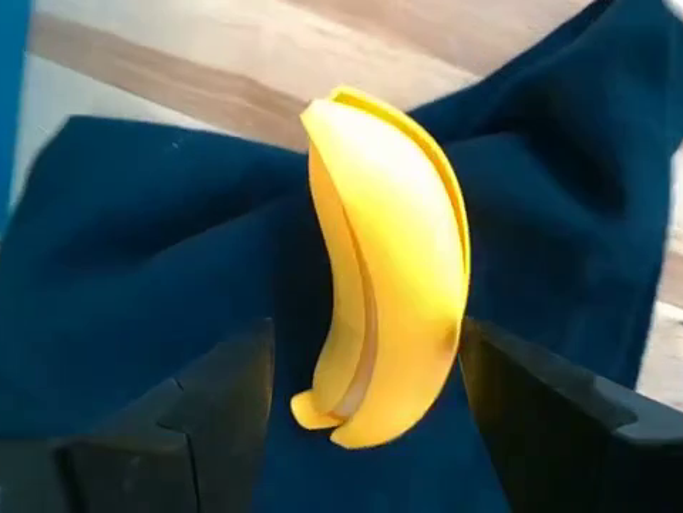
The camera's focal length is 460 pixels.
Distance between end-effector fingertips and the yellow banana at column 384, row 187 (centimetres)? Round it. Answer in JSON.
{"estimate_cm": 3}

How far is the navy cloth at column 164, row 244 from the end effector fingertips (centimetres)? Round it. Answer in JSON.
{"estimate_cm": 7}

